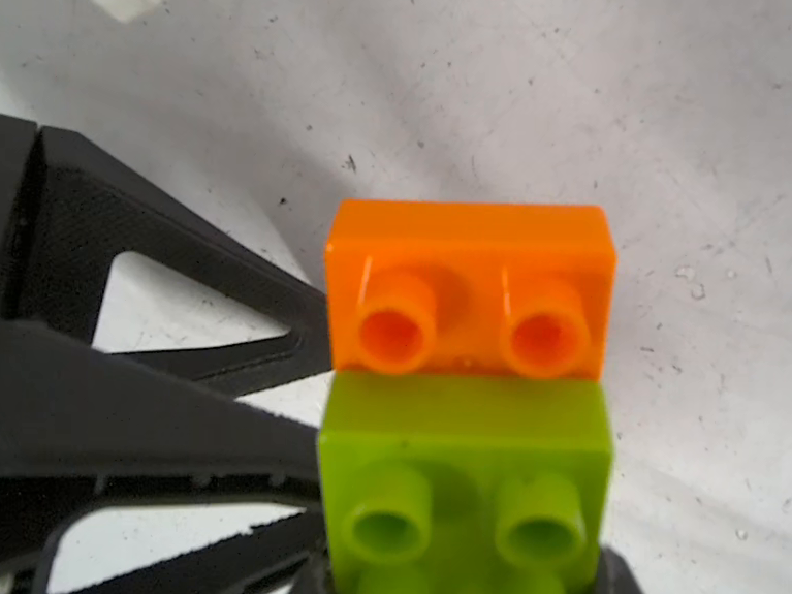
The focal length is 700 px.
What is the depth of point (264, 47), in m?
0.16
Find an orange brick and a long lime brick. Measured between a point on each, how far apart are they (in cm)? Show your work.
Orange brick: at (470, 285), depth ≈ 8.0 cm
Long lime brick: at (464, 499), depth ≈ 7.9 cm
Offset across the image ≈ 2.3 cm
Depth offset = 8.0 - 7.9 = 0.1 cm
Straight-line distance = √(offset across the image² + depth offset²) = √(2.3² + 0.1²) = 2.3 cm
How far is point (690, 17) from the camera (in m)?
0.14
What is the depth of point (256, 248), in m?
0.18
